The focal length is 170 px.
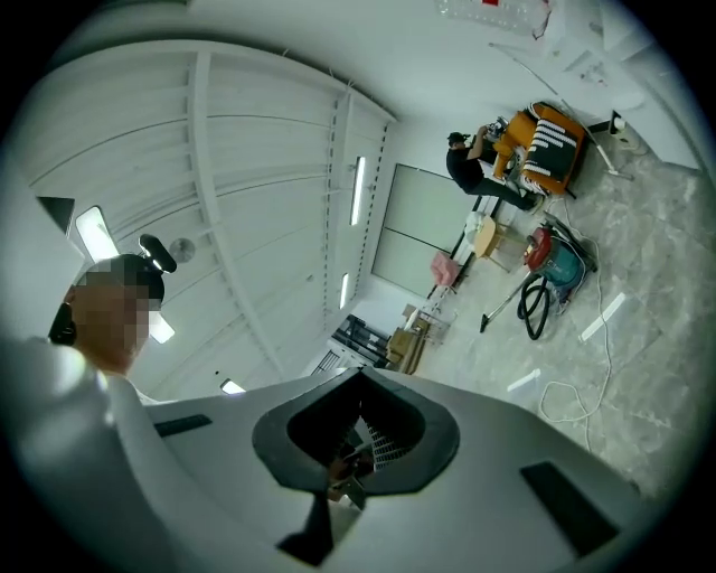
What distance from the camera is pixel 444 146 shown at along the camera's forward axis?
8.992 feet

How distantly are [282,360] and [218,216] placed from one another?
3.312m

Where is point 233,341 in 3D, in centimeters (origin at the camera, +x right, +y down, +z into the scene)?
(-179.8, 78.4, 205.4)

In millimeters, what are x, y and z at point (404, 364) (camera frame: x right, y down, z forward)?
(1398, 2331, 4784)

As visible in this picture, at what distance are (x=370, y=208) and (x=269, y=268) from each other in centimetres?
325.6

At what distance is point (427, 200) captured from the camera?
3.741m

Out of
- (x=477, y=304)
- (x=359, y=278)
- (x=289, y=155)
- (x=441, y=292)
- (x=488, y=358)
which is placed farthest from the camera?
(x=359, y=278)

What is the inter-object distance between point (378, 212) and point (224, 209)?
382.5cm

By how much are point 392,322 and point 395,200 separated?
14.337 feet

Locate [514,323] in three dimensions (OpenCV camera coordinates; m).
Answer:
(1.502, 0.352, 1.274)

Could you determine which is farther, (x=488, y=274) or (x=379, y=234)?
(x=379, y=234)

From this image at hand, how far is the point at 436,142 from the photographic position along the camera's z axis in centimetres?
277.4

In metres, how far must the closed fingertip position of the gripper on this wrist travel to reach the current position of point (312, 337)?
4.760

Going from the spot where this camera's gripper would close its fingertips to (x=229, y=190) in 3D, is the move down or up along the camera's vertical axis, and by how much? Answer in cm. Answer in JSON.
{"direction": "up", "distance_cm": 99.3}

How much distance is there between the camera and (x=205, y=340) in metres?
1.618

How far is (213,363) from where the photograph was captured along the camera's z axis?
1812 millimetres

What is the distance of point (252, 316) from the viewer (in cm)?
203.5

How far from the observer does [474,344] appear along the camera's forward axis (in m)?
1.896

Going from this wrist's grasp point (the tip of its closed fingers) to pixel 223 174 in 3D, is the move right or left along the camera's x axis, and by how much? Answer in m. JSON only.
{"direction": "left", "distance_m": 1.232}

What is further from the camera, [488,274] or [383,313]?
[383,313]

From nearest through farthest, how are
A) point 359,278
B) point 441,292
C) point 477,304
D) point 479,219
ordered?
1. point 477,304
2. point 479,219
3. point 441,292
4. point 359,278

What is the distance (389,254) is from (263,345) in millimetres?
4137

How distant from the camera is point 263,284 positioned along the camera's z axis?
222.9cm

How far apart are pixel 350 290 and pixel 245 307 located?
400.2 centimetres

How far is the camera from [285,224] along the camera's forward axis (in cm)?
214.1

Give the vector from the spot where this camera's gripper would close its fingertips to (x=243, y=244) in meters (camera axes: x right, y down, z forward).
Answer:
(-1.306, -0.544, 1.584)

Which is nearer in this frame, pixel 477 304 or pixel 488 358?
pixel 488 358
